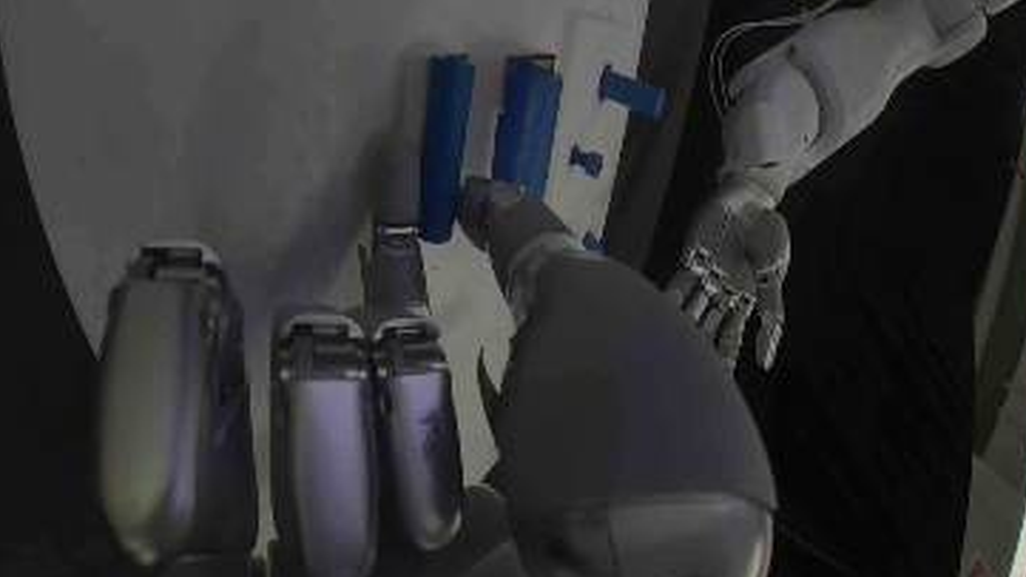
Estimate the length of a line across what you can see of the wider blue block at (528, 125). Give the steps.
Actual size ≈ 2.5 cm
Opposite edges: (497, 121), (556, 129)
Size in pixels = sqrt((556 - 497)^2 + (129 - 121)^2) = 60 px
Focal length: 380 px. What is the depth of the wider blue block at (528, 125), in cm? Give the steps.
Depth = focal length * actual size / size in pixels = 380 * 2.5 / 60 = 15.8 cm
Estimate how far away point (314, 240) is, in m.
0.125
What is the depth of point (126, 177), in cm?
7.2
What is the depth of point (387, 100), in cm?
12.9
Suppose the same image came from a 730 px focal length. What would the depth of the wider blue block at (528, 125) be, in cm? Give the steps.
Depth = focal length * actual size / size in pixels = 730 * 2.5 / 60 = 30.4 cm
